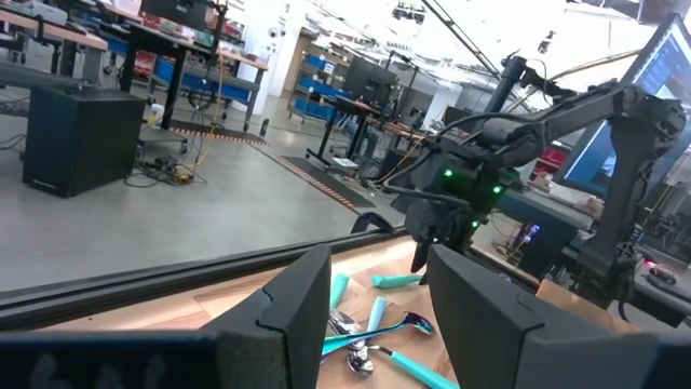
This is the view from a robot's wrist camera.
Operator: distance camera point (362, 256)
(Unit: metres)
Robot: Roughly 0.60 m.
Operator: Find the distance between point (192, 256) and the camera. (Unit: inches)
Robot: Roughly 75 in.
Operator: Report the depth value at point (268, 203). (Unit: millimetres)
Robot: Roughly 2968 mm.
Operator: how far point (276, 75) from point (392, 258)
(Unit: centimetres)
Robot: The distance is about 565 cm.
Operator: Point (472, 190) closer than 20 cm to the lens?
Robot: No.
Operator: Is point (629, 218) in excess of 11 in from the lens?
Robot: Yes.
